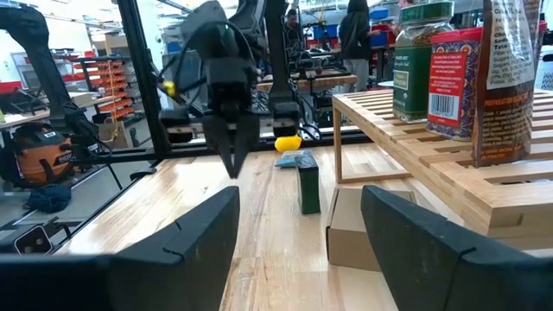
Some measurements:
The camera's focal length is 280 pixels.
The arm brings its fingertips to the green jar at [422, 60] by translating the gripper 12.3 centimetres to the right, 4.8 centimetres up and 17.4 centimetres forward.
